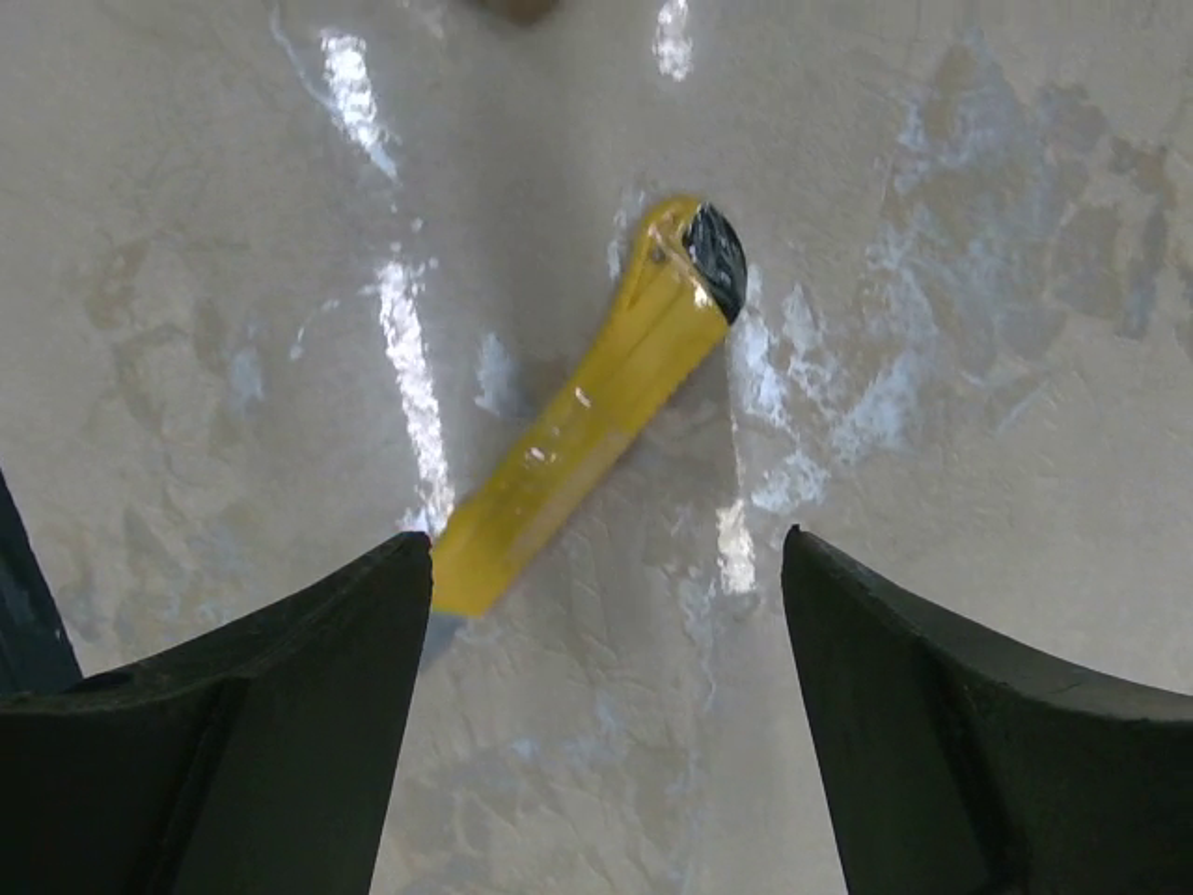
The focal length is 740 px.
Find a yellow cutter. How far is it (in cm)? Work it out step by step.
Pixel: (681, 293)
Opposite edges: (464, 615), (723, 218)
Size in the image = sqrt((723 - 464)^2 + (615 - 218)^2) = 474 px
Actual size ≈ 12.4 cm
Distance = focal length * actual size / size in the image = 740 * 12.4 / 474 = 19.4 cm
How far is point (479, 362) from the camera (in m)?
0.194
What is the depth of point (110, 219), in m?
0.183
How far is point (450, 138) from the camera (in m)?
0.179
